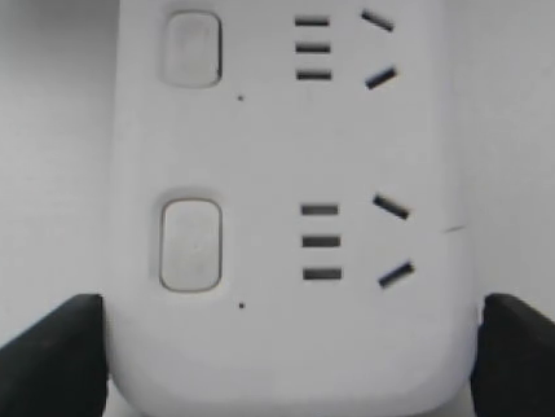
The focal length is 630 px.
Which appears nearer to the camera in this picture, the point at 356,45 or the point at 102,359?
the point at 102,359

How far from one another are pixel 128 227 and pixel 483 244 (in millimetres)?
87

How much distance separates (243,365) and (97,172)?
0.218 feet

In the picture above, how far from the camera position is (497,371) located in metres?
0.113

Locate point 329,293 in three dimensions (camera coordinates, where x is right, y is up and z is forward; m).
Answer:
(0.010, -0.016, 0.121)

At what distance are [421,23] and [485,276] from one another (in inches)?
2.47

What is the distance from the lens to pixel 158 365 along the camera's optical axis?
0.382 feet

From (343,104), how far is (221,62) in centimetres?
2.7

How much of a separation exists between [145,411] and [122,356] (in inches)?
0.42

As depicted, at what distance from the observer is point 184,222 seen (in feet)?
0.408

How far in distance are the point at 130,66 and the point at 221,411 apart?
73mm

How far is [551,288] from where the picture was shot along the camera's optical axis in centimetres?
15.7

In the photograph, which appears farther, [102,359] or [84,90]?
[84,90]

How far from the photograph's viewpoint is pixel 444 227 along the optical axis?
0.417 ft

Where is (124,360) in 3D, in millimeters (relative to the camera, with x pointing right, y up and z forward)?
(-28, -28, 118)

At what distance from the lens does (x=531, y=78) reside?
0.568 feet

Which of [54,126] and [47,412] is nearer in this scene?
[47,412]

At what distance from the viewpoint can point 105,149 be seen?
0.159 m

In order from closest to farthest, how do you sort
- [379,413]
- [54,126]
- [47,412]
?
[47,412] < [379,413] < [54,126]

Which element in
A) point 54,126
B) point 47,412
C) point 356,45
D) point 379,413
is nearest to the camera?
point 47,412

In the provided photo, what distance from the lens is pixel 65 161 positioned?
0.157 metres

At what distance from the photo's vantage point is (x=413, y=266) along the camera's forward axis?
124 millimetres

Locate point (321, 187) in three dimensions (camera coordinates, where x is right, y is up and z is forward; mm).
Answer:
(9, 4, 128)
